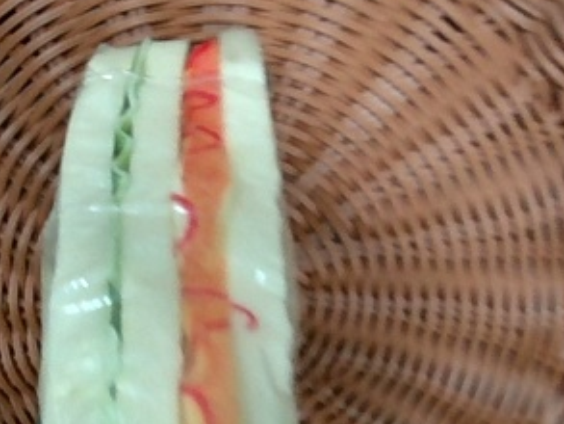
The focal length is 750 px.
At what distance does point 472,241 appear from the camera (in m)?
0.225

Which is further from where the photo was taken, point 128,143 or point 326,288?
point 326,288

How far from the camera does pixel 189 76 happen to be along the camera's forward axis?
0.185 metres

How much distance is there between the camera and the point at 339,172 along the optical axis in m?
0.221

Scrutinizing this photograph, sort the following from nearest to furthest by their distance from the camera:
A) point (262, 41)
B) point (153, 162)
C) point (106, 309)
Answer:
point (106, 309) → point (153, 162) → point (262, 41)

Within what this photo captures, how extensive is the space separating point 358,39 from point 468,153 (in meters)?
0.045

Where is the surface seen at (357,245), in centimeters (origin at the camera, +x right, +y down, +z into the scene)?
(2.2, 1.0, 22.5)

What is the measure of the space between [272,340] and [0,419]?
128 mm

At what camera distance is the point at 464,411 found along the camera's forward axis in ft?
0.778

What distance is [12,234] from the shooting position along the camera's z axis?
0.222m

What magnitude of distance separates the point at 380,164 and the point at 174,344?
0.102 meters

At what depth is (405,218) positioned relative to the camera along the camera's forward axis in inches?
8.81

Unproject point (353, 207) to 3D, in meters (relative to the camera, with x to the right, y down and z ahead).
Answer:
(0.021, -0.001, 0.223)

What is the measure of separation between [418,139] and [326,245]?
41 mm

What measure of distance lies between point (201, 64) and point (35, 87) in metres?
0.058

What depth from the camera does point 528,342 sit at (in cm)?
23.1

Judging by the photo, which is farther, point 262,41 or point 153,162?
point 262,41

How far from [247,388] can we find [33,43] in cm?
12.6

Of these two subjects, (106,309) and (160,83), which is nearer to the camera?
(106,309)

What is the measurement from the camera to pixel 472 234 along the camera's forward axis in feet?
0.737

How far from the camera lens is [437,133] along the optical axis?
22.0cm

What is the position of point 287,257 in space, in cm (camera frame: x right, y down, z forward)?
(0.1, 1.0, 16.7)

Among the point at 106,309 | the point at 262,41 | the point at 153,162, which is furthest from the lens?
the point at 262,41
